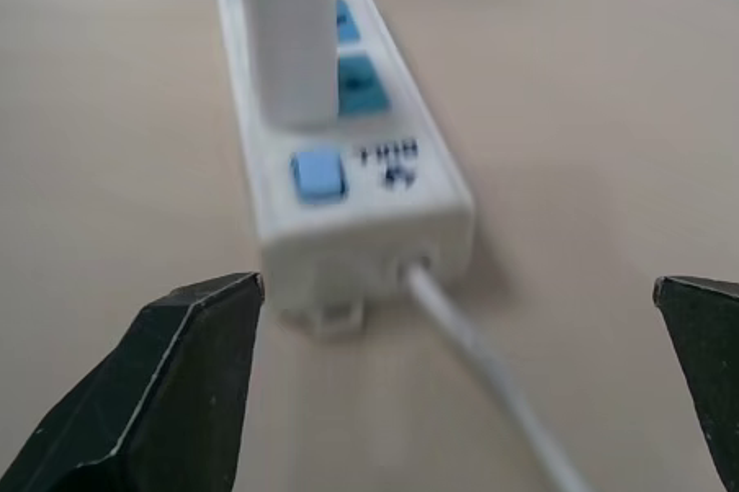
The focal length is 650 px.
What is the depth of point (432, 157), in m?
0.19
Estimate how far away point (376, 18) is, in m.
0.24
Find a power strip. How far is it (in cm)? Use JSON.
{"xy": [362, 196], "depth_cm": 17.4}
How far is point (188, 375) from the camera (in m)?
0.07
